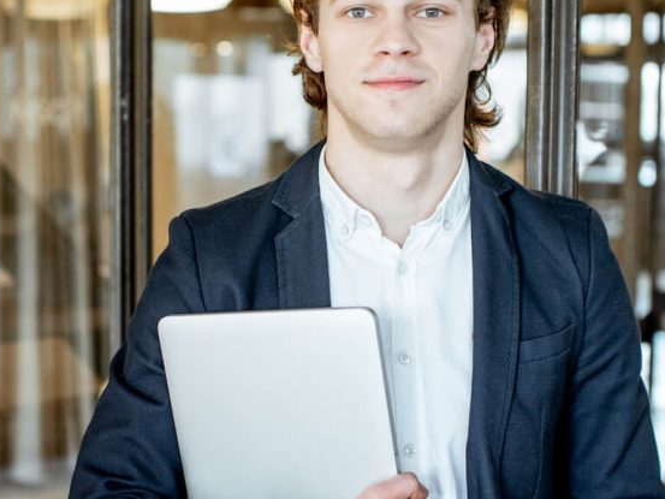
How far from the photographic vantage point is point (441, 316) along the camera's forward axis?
1.53 metres

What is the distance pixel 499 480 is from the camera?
149 centimetres

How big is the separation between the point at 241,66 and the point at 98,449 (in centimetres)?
221

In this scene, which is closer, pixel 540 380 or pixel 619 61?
pixel 540 380

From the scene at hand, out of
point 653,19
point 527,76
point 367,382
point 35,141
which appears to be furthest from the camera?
point 35,141

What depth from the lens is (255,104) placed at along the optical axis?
12.9 feet

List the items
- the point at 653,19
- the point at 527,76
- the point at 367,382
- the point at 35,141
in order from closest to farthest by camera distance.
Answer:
1. the point at 367,382
2. the point at 527,76
3. the point at 653,19
4. the point at 35,141

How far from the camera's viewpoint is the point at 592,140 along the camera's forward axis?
1992mm

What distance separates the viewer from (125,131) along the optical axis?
235cm

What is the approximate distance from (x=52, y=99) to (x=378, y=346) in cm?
475

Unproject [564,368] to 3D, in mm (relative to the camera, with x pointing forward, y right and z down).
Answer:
(1536, 253, 130)

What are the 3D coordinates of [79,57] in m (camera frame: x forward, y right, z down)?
(4.83, -0.87, -0.66)

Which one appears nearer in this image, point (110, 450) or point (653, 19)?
point (110, 450)

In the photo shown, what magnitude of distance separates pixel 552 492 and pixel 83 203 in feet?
15.9

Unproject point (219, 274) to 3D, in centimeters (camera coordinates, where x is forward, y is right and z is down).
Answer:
(153, -12, 3)

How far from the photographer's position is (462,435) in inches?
59.3

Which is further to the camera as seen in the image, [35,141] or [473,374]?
[35,141]

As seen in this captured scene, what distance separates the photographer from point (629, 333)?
158 cm

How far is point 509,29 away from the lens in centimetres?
175

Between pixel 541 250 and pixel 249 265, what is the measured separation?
325 mm

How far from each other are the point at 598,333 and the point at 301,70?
465mm

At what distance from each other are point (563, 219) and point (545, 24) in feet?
1.26

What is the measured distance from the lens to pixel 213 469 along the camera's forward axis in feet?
4.77
